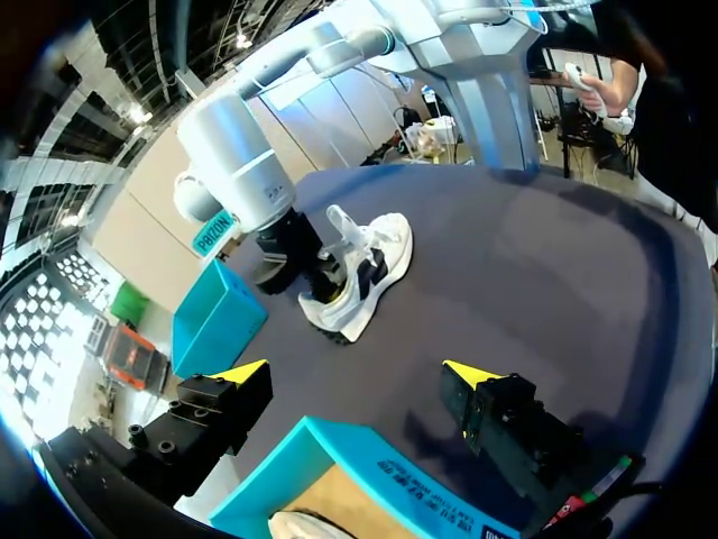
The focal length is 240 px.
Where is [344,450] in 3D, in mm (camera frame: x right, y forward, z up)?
(-12, 189, -175)

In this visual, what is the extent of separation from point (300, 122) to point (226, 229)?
1.308 m

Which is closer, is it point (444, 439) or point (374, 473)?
point (374, 473)

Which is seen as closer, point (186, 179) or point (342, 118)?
point (186, 179)

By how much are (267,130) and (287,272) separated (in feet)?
7.315

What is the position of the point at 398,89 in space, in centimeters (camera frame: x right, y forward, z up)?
(54.9, 236.3, 242.8)

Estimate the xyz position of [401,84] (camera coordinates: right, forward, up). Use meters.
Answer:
(0.568, 2.280, 2.442)

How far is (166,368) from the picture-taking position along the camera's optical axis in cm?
266.3

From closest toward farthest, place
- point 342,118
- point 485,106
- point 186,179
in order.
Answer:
point 186,179 → point 485,106 → point 342,118

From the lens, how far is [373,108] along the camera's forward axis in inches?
94.96

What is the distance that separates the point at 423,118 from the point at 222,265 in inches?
115.35

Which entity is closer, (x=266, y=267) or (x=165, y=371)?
(x=266, y=267)

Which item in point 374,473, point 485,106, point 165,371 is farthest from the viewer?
point 165,371

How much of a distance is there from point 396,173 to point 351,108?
2.248 metres

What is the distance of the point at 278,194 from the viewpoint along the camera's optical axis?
0.895 feet

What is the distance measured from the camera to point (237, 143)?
0.218 meters

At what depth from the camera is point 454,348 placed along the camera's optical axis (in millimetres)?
321

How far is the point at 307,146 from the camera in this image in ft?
7.163

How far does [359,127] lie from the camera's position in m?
2.446

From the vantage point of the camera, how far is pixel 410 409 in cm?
29.8

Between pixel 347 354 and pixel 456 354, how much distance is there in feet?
0.632

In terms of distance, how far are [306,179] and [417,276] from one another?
3.191 feet

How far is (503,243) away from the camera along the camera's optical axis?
1.231 feet
